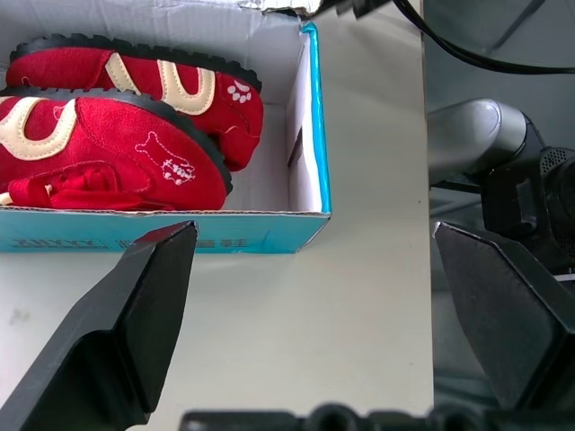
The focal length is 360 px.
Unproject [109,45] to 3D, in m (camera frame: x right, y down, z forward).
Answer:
(-0.105, -0.102, 0.207)

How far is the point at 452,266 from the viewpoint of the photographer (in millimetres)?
95

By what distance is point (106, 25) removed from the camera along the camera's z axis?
20.5 centimetres

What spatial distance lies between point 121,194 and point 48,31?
120 millimetres

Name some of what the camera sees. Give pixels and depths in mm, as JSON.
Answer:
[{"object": "shoes", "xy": [116, 153], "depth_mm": 176}]

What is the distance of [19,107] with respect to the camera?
0.178 metres

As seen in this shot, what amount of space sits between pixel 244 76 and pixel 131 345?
0.195 m

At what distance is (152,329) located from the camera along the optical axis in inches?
2.80

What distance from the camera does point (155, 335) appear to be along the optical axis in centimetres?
7.3

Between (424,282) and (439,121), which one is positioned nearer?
(424,282)

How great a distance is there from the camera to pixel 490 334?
0.254 ft

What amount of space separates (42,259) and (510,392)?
0.241 meters

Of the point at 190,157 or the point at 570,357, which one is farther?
the point at 190,157

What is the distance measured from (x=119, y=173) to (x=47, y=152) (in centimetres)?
3.6

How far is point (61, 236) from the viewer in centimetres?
18.8

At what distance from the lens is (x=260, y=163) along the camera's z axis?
254 mm

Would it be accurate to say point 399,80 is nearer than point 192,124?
No

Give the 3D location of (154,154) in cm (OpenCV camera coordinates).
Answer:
(-6.7, -3.2, 17.9)
